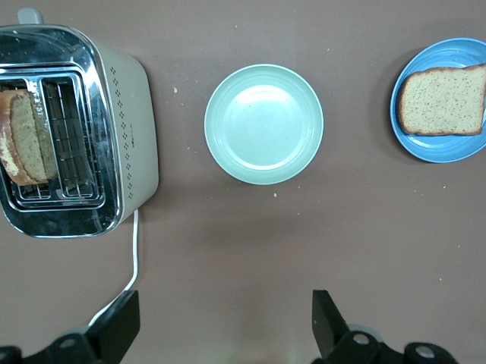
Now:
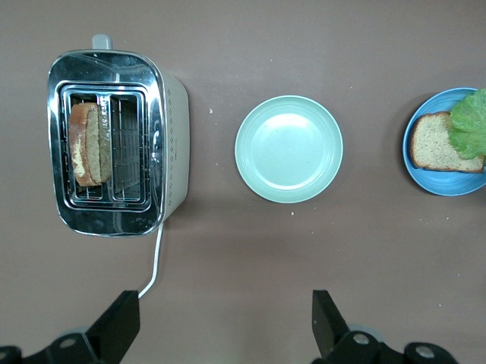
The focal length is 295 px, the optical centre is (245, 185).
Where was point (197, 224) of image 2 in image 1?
[174, 214]
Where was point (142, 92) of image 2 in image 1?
[78, 73]
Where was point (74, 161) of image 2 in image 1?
[2, 158]
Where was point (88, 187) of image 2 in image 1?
[35, 186]
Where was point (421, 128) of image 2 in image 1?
[409, 89]
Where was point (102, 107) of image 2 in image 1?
[34, 93]
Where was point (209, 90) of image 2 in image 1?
[171, 66]
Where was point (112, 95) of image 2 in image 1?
[44, 79]
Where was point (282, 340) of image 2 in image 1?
[276, 327]
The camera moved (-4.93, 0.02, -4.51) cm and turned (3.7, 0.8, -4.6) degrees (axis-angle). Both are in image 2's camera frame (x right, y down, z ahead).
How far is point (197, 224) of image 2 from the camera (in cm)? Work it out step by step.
In image 1: (174, 214)
Lens distortion: small
With the camera's turn undone = (174, 214) rotated by (-3.7, -0.8, 4.6) degrees = (166, 227)
Parallax in x = 166 − 197 = -31 px
Pixels from centre = 166 − 245 = -79 px
Depth = (focal length × move right − pixels from centre × move ahead) / parallax = (295 × (-4.93) − (-79) × (-4.51)) / (-31) = (-1454.35 − 356.29) / (-31) = -1810.64 / (-31) = 58.4 cm
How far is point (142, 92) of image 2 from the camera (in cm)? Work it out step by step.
In image 1: (78, 73)
Lens distortion: small
With the camera's turn undone = (78, 73) rotated by (-3.7, -0.8, 4.6) degrees = (85, 81)
Parallax in x = 85 − 142 = -57 px
Pixels from centre = 85 − 245 = -160 px
Depth = (focal length × move right − pixels from centre × move ahead) / parallax = (295 × (-4.93) − (-160) × (-4.51)) / (-57) = (-1454.35 − 721.6) / (-57) = -2175.95 / (-57) = 38.2 cm
